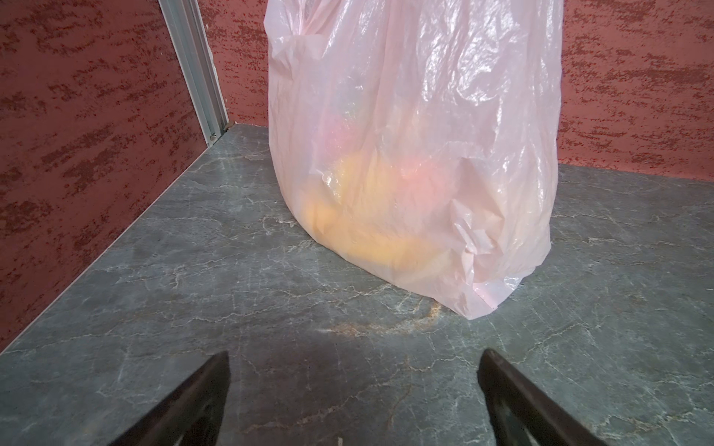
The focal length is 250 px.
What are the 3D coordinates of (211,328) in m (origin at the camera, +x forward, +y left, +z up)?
(0.192, 0.109, -0.076)

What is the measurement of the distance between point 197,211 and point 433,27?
271mm

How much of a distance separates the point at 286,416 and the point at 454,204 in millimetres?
162

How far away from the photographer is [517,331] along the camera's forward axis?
20.6cm

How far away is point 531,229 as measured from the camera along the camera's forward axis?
0.567 feet

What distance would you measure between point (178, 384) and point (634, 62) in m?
0.595

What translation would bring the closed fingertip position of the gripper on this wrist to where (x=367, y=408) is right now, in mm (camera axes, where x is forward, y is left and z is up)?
(69, -10, -63)

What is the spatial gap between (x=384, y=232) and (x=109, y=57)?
13.55 inches

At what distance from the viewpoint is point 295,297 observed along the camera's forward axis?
214 mm

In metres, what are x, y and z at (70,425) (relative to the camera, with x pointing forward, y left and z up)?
(0.148, 0.167, -0.112)

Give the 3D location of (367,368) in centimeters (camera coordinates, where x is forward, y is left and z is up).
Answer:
(18.0, -0.9, -9.8)

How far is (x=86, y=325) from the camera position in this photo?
0.186 meters

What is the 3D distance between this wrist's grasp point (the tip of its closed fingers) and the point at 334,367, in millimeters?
98

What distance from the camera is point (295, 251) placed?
0.249 meters

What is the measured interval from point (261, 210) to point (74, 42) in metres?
0.223

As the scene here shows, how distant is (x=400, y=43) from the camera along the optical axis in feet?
0.463

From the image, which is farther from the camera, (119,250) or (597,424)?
(119,250)

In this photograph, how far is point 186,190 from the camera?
29.7 cm

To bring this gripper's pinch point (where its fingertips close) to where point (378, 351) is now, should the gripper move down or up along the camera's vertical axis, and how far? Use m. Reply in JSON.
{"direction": "down", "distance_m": 0.040}

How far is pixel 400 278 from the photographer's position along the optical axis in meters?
0.209

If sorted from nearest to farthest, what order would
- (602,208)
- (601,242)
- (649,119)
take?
(601,242) → (602,208) → (649,119)

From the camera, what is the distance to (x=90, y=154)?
26.5 cm

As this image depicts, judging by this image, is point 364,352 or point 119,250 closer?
point 364,352

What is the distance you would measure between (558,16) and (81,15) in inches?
16.45

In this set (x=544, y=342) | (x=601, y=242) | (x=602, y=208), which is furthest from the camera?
(x=602, y=208)

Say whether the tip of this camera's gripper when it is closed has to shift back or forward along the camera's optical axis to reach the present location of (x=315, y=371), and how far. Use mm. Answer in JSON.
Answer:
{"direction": "forward", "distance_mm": 82}

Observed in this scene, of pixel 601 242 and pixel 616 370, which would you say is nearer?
pixel 616 370
